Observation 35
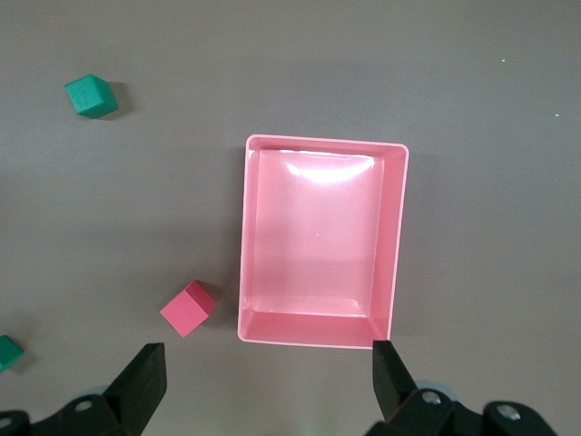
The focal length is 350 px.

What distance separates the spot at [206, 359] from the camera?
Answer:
66 cm
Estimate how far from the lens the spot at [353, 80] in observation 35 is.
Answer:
60 cm
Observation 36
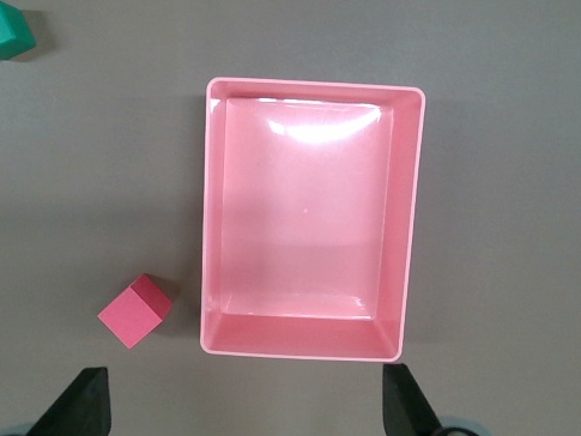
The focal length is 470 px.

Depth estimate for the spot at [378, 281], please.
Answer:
64 cm
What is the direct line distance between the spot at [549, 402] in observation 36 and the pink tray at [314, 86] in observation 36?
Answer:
56 cm
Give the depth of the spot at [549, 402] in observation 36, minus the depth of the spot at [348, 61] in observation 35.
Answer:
9 cm
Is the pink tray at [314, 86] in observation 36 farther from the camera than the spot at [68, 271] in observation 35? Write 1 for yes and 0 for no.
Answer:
0
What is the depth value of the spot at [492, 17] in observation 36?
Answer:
58 cm
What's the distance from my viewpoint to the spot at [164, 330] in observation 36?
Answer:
65 cm
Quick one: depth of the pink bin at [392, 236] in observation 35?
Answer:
56 cm
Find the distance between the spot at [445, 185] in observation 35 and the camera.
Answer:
62 cm
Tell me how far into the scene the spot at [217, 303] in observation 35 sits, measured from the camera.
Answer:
65 cm
